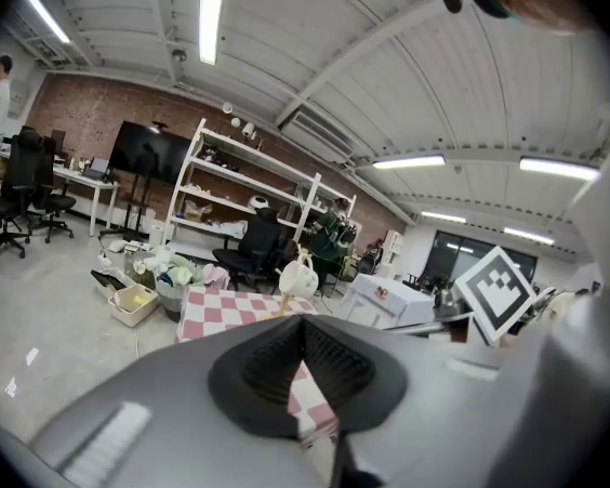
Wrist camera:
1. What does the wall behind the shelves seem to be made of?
It seems to be made of brick.
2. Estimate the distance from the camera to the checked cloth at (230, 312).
approx. 1.9 ft
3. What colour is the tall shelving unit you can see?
The shelving unit is white.
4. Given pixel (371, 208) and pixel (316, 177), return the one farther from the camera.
pixel (371, 208)
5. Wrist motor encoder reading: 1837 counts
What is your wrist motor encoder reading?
1837 counts
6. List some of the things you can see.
Office chairs, shelves, a screen, a checked table, a mug, bins, ceiling lights
